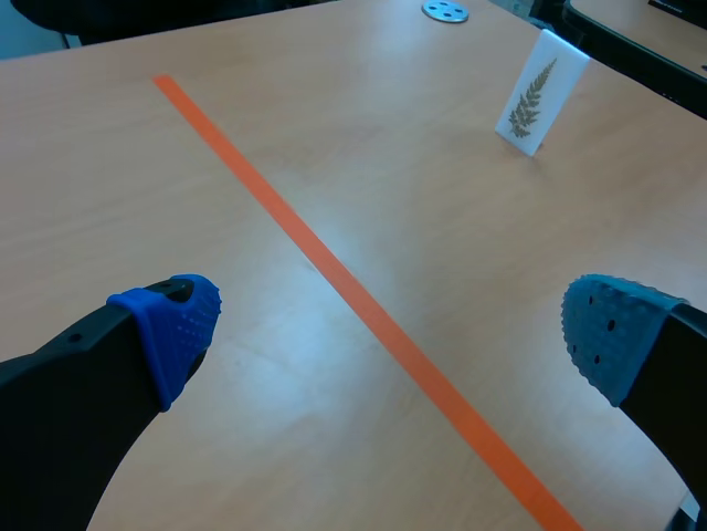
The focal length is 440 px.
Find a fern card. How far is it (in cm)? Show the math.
Position in the image: (554, 69)
Edges: (518, 81), (561, 106)
Size in the image = sqrt((561 - 518)^2 + (106 - 81)^2) = 50 px
Real size ≈ 5.1 cm
Distance = focal length * real size / size in the image = 440 * 5.1 / 50 = 44.9 cm
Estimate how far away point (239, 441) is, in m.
0.262
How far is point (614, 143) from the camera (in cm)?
51.9
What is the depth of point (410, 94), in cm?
52.0
